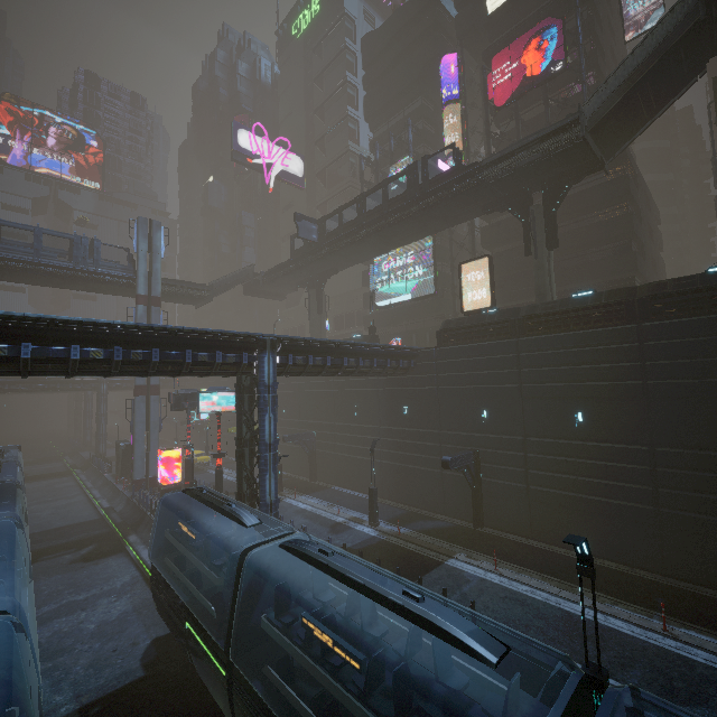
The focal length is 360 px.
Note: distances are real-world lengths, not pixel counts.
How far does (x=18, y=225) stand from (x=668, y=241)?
87.4 meters

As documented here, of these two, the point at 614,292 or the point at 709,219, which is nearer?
the point at 614,292

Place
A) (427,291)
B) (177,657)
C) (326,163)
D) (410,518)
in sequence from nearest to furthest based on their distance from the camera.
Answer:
(177,657) < (410,518) < (427,291) < (326,163)

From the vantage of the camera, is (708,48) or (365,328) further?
(365,328)

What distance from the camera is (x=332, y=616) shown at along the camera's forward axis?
26.5 ft

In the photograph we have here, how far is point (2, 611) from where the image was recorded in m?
7.66

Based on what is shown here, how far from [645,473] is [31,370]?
26504 mm

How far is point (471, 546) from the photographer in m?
20.5

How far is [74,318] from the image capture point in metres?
12.9

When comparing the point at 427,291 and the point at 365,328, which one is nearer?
the point at 427,291

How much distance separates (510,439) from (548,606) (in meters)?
9.12

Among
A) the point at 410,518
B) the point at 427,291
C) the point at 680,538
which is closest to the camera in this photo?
the point at 680,538

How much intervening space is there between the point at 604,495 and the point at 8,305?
108m

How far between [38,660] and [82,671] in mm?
2336

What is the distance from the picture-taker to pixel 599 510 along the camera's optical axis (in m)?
18.6

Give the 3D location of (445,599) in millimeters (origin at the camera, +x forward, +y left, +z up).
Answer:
(14039, -3400, -9454)

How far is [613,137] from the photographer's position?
71.3 feet

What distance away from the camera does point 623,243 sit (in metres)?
28.2

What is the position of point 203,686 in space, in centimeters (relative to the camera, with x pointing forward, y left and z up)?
(1271, 550, -1162)

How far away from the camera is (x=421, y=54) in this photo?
4169cm

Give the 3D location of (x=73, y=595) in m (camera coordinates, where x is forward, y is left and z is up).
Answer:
(18.78, 14.94, -12.41)

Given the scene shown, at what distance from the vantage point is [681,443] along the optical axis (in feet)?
54.3

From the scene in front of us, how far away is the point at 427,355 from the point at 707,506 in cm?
1647
